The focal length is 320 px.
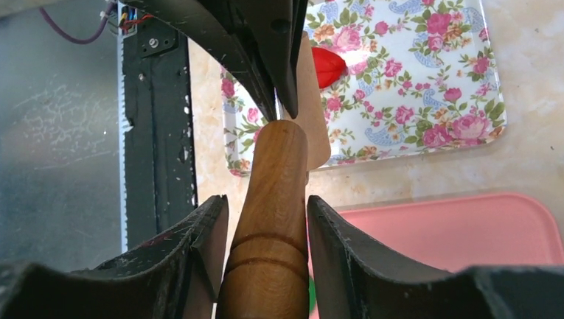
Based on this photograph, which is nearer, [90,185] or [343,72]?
[343,72]

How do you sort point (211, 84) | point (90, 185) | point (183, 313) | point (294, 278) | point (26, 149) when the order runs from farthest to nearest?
point (26, 149)
point (90, 185)
point (211, 84)
point (294, 278)
point (183, 313)

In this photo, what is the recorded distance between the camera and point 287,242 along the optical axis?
0.359ft

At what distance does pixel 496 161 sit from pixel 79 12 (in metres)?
0.664

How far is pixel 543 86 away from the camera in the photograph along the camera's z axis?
0.989 feet

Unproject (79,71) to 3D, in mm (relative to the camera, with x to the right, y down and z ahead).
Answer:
(-343, -149, 527)

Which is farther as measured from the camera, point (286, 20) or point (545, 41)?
point (545, 41)

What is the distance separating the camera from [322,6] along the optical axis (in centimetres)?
38.9

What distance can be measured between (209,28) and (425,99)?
0.905 feet

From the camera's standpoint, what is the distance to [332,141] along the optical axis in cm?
36.4

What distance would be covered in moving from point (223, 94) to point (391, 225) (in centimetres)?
25.2

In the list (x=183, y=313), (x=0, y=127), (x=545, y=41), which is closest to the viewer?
(x=183, y=313)

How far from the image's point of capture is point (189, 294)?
0.258 ft

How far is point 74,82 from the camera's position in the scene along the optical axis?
52.7cm

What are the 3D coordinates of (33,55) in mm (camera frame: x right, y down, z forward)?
(-465, -195, 577)

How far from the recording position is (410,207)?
0.328 metres

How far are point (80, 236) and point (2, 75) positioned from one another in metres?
0.391

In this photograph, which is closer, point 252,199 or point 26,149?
point 252,199

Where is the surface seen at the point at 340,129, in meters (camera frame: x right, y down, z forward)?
(0.066, -0.034, 0.362)

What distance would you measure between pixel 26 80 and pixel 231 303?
0.693 metres

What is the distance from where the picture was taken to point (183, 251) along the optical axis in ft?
0.270

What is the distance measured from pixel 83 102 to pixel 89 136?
0.063 m

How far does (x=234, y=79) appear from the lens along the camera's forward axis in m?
0.420
